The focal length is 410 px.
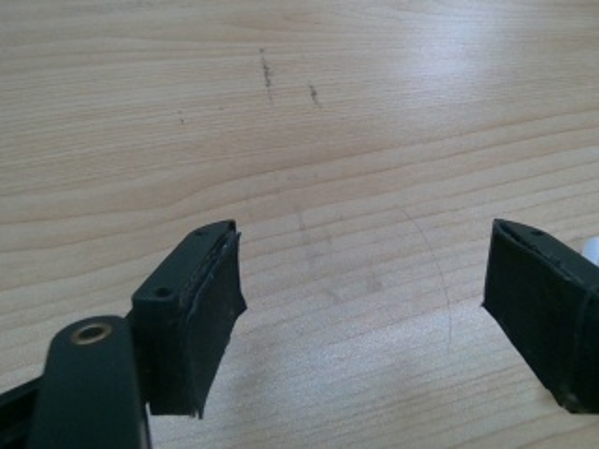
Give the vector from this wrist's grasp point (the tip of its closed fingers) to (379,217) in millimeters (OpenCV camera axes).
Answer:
(16, -10, 51)

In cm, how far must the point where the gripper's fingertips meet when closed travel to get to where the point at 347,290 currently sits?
3.9

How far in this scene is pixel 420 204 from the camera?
0.550ft

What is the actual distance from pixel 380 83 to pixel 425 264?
0.101 m

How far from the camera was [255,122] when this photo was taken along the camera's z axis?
0.190 metres

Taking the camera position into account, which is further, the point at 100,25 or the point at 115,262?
the point at 100,25

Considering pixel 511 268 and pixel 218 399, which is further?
pixel 218 399

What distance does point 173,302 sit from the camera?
0.221 ft

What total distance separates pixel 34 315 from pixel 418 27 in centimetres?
23.1

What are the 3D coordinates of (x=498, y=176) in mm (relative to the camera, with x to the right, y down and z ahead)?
(88, -21, 175)

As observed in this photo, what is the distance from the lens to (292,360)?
0.136 metres

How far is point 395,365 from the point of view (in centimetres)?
13.5

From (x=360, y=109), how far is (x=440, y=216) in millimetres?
67

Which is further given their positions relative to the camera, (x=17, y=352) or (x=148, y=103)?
(x=148, y=103)

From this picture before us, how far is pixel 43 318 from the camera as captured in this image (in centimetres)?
14.4

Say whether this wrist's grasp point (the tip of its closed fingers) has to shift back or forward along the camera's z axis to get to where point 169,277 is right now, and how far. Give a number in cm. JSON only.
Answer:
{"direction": "back", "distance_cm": 3.8}

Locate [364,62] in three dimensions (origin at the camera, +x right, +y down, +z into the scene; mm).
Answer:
(34, -86, 213)

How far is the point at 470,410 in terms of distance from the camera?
0.127 m

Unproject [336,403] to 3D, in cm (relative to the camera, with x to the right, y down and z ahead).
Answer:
(1.2, 5.7, 12.9)

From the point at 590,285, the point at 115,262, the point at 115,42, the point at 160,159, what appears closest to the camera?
the point at 590,285

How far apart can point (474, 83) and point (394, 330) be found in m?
0.140

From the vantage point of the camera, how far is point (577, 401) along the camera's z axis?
7.0 cm

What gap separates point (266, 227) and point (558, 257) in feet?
0.352

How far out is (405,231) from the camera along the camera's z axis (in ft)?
0.528

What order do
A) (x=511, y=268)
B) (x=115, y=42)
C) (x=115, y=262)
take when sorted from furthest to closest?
1. (x=115, y=42)
2. (x=115, y=262)
3. (x=511, y=268)

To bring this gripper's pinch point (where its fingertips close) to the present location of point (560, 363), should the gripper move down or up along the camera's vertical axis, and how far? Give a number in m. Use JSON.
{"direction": "down", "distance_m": 0.018}

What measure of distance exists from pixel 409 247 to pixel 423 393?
2.11 inches
